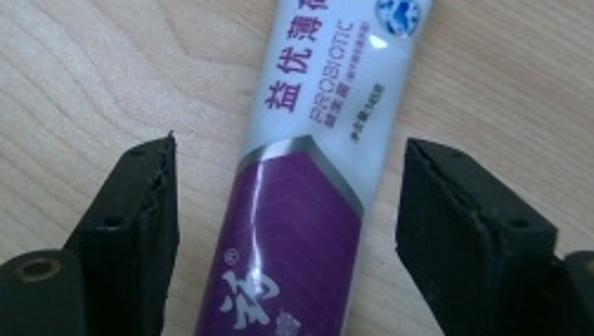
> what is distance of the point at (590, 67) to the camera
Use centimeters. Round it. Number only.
16
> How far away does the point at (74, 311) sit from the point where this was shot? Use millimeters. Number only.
59
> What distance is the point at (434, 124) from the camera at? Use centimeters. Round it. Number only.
15
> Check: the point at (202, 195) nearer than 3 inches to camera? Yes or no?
No
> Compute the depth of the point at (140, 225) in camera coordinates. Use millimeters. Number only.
74
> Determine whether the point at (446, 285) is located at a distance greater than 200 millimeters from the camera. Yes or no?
No
